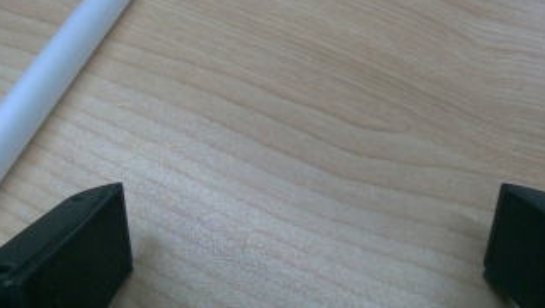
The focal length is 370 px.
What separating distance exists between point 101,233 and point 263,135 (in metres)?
0.059

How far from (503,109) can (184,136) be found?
0.103m

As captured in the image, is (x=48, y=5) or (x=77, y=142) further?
(x=48, y=5)

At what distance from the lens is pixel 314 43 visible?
0.443ft

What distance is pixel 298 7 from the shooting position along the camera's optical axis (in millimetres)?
143

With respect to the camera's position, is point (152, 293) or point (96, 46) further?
point (96, 46)

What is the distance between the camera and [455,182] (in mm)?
109

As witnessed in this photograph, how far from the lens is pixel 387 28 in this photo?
138mm

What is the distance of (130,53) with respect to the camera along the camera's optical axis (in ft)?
0.440

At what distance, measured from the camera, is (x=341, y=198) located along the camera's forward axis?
0.351 ft

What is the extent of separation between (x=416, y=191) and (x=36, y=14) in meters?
0.153

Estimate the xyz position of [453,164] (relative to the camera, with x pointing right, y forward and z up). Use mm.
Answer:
(55, 111, -3)

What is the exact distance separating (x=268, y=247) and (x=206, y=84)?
60 mm

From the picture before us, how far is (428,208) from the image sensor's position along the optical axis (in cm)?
10.5

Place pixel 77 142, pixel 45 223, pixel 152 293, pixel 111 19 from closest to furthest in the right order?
pixel 45 223, pixel 152 293, pixel 77 142, pixel 111 19

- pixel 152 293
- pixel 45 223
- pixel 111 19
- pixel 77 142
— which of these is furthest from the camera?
pixel 111 19

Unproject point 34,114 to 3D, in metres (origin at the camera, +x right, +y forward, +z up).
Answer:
(-0.076, 0.119, 0.012)

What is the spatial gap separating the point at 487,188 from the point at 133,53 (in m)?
0.125

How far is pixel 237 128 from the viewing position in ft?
0.389

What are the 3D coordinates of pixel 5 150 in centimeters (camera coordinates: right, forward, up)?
(-8.1, 11.2, 0.1)

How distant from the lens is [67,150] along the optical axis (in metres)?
0.116

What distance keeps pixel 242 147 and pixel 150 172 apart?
29mm

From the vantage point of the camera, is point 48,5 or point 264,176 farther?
point 48,5
